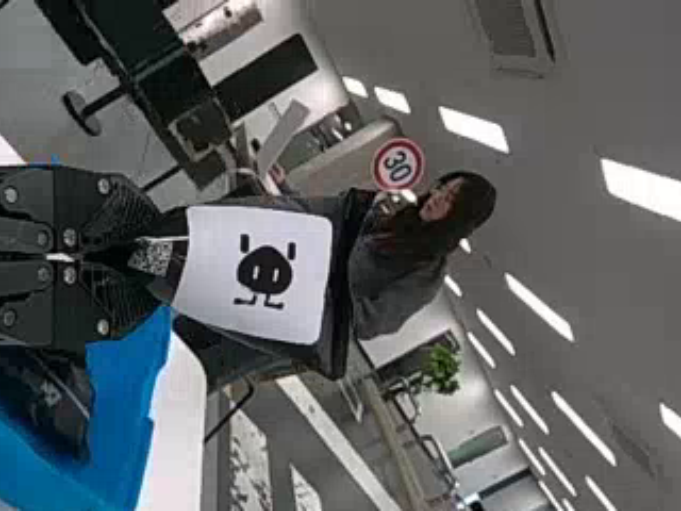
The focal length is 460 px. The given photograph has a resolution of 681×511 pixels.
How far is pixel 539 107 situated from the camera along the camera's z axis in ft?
10.63

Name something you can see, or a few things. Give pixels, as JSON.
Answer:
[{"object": "packet", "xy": [258, 273]}]

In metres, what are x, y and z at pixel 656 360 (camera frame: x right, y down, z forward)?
(2.394, 0.804, 3.695)

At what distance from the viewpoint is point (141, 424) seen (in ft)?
1.42

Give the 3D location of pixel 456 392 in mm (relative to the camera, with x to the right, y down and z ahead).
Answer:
(1931, 2318, 7958)

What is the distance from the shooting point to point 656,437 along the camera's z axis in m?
4.38

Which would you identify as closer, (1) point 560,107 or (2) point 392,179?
(1) point 560,107

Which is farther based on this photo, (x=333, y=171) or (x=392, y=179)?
(x=333, y=171)

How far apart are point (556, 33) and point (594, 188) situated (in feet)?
3.51

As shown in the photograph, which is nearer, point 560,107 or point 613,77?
point 613,77

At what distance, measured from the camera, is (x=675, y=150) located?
241.7 centimetres

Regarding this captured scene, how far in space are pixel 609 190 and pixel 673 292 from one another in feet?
2.54

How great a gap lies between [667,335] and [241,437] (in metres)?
3.00

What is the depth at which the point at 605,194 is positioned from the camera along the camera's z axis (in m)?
3.14

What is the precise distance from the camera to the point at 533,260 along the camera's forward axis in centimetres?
468.2

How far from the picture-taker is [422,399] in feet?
25.99

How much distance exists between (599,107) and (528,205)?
151.1 centimetres

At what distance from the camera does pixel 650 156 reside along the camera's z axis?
258.0 cm
